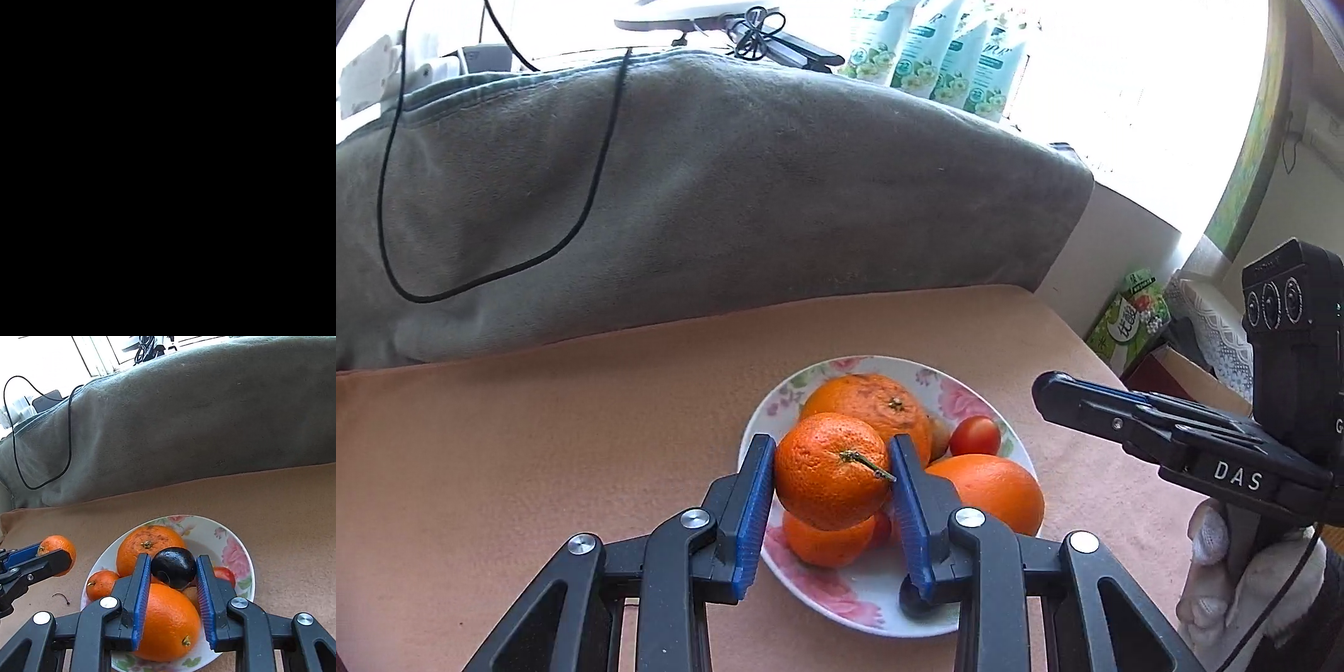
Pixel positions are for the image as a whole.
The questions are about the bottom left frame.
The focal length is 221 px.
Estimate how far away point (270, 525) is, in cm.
23.0
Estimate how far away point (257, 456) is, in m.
0.269
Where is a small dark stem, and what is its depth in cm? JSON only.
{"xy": [68, 603], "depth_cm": 25.3}
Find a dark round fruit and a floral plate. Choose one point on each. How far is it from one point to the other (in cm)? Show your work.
Dark round fruit: at (173, 568), depth: about 11.3 cm
Floral plate: at (235, 550), depth: about 19.9 cm
Offset in the image plane: about 6.0 cm
Depth offset = 19.9 - 11.3 = 8.6 cm
Straight-line distance = sqrt(offset in the image plane^2 + depth offset^2) = sqrt(6.0^2 + 8.6^2) = 10.5 cm
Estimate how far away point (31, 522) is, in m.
0.455
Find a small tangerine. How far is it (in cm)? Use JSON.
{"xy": [102, 583], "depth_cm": 19.8}
